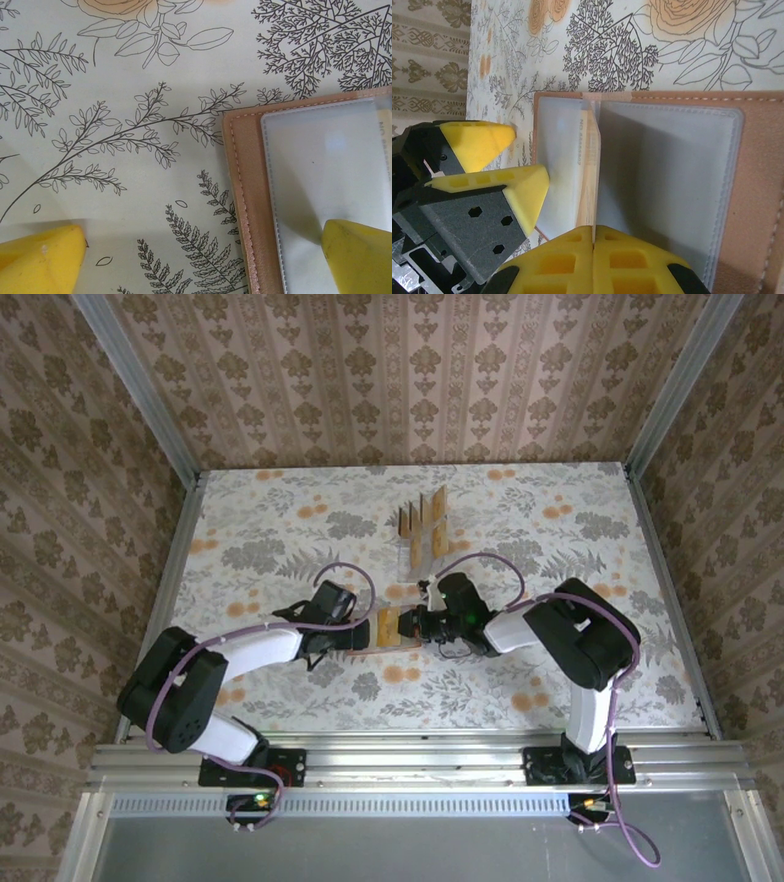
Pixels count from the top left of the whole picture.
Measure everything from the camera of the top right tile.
- distance from camera to pixel (550, 206): 16.2 centimeters.
- pixel (585, 79) to pixel (703, 27) depth separation: 5.7 centimeters.
- farthest of pixel (583, 40) and pixel (495, 69): Pixel (495, 69).
- depth reading for pixel (689, 283): 5.5 centimeters.
- range pixel (495, 69) to pixel (759, 220): 31.6 centimeters.
- depth of pixel (759, 220): 6.6 centimeters.
- pixel (703, 27) → pixel (689, 283) length: 7.8 centimeters.
